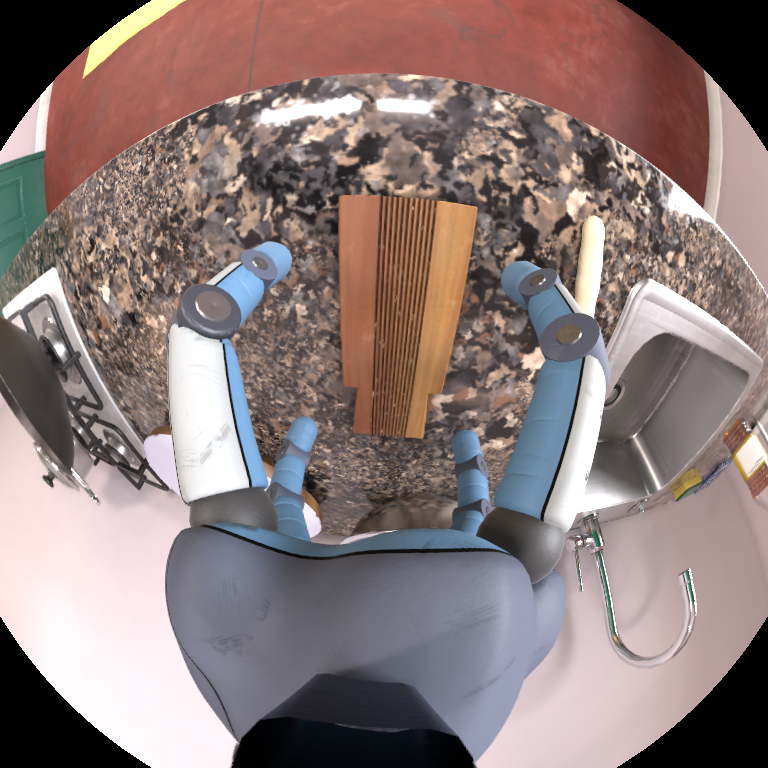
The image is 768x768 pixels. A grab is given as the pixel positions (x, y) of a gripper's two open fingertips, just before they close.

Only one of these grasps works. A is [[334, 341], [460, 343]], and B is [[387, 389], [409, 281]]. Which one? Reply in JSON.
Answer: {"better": "A", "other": "too_narrow"}

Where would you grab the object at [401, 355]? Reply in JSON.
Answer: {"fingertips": [[332, 334], [459, 344]]}

